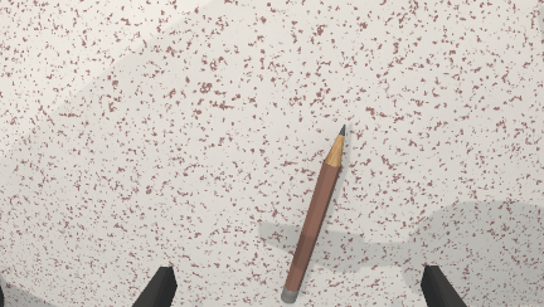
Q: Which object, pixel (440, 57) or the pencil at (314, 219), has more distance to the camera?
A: the pencil at (314, 219)
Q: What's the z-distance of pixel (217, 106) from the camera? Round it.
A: 16 centimeters
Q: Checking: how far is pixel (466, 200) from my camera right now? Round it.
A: 17 centimeters
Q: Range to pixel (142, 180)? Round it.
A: 18 centimeters
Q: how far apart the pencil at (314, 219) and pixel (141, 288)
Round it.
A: 11 centimeters
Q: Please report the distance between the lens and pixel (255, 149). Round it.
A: 17 centimeters
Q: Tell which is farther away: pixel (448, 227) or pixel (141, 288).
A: pixel (141, 288)
